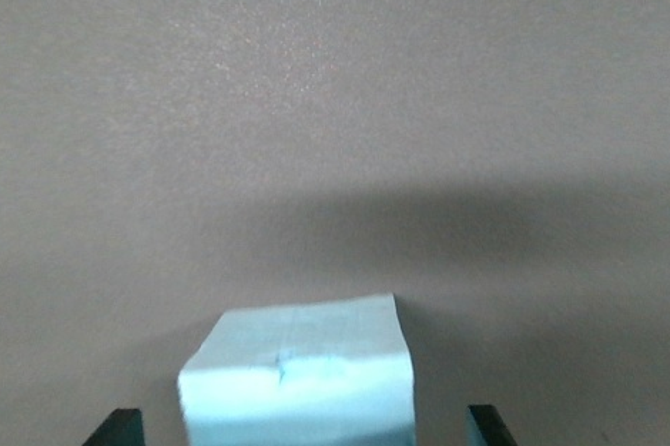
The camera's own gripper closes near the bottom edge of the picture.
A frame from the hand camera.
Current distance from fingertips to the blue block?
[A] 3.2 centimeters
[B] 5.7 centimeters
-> A
